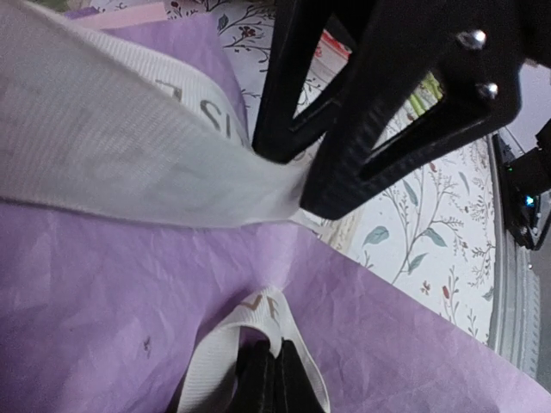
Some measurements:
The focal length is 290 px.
The depth of the spot at (266,379) is 0.070 m.
The Euclidean distance from the spot at (363,153) to the spot at (460,79) measures 0.039 m.
Measured from the camera, the farther of the spot at (269,360) and the spot at (516,274) is the spot at (516,274).
Behind the spot at (460,79), at a greater camera distance, sits the spot at (270,64), by 0.022 m.
The estimated depth of the spot at (363,153) from the camera is 0.072 m.
The spot at (516,274) lies at a distance from the spot at (270,64) of about 0.347 m.
The Euclidean distance from the spot at (380,126) to the spot at (269,360) measures 0.072 m.
The picture puts the spot at (380,126) at a depth of 0.066 m.
